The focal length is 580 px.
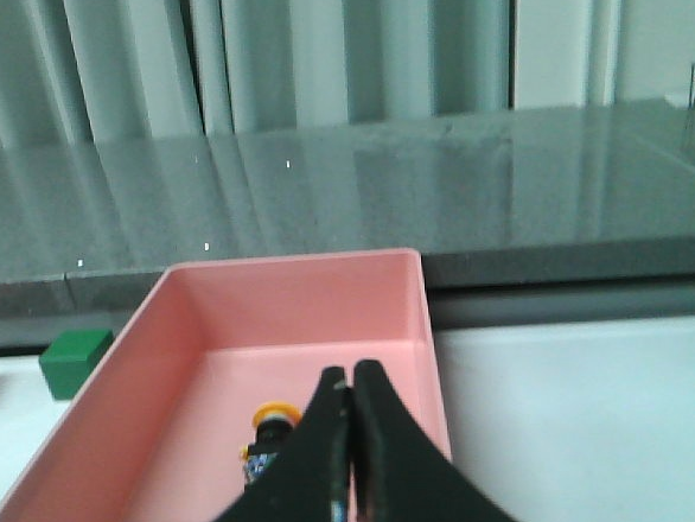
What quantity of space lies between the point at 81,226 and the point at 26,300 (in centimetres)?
13.6

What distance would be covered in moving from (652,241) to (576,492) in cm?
25.1

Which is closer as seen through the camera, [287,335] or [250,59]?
[287,335]

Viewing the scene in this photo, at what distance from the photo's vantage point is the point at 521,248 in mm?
551

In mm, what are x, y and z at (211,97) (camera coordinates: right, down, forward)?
(-261, -313, 1118)

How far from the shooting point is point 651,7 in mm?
1020

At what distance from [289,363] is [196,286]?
0.386 ft

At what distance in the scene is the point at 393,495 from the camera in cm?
7.1

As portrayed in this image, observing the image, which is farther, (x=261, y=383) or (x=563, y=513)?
(x=261, y=383)

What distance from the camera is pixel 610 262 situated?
55.3cm

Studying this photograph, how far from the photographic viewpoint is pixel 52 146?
113.1 centimetres

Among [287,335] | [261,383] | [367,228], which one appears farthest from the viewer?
[367,228]

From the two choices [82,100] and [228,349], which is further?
[82,100]

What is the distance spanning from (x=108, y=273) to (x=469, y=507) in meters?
0.569

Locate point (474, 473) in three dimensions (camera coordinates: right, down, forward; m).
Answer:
(0.094, 0.156, 0.435)

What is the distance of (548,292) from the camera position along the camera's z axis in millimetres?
583

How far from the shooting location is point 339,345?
59.1cm

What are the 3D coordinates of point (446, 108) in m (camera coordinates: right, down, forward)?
(0.193, -0.298, 1.137)

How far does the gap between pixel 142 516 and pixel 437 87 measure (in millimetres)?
916

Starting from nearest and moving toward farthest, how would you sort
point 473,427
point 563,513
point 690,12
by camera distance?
1. point 563,513
2. point 473,427
3. point 690,12

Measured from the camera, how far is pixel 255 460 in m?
0.420

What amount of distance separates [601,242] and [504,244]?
8.7 centimetres

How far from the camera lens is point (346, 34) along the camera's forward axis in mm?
1067
